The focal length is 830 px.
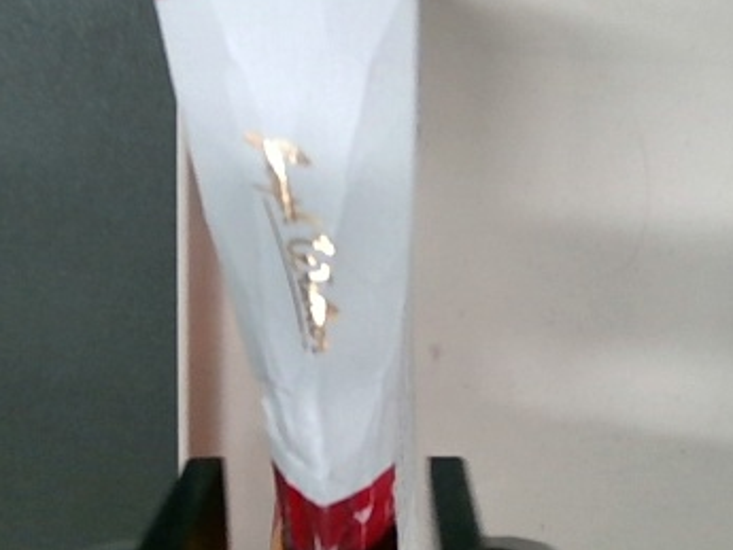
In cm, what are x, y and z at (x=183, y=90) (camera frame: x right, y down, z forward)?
(-2.7, -2.7, 12.0)

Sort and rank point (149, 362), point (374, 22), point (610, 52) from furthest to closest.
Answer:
point (149, 362)
point (610, 52)
point (374, 22)

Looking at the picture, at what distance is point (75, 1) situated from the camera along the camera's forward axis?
219mm

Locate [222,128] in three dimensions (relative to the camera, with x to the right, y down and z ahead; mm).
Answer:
(-21, -21, 119)

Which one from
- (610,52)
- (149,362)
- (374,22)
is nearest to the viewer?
(374,22)

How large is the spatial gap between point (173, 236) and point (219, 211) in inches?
4.38

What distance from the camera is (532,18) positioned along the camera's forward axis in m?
0.211

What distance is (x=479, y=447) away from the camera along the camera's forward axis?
0.761 feet

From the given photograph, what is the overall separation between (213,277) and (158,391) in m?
0.038

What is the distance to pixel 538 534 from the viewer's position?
0.772ft

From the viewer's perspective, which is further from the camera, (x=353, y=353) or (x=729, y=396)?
(x=729, y=396)

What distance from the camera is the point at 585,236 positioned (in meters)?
0.220

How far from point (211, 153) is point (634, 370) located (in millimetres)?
149

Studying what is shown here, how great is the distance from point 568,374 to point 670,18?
99 mm

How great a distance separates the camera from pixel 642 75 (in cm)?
21.2

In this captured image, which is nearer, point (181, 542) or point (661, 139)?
point (181, 542)

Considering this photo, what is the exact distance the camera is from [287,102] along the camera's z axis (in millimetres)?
116

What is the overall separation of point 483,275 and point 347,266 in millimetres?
108

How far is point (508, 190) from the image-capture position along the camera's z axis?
0.219 m

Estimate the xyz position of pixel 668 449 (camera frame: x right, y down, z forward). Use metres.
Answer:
(0.083, 0.048, 0.229)

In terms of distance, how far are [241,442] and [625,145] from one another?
0.134 metres

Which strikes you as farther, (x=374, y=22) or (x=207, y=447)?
(x=207, y=447)

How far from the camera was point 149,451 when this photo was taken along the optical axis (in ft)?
0.790
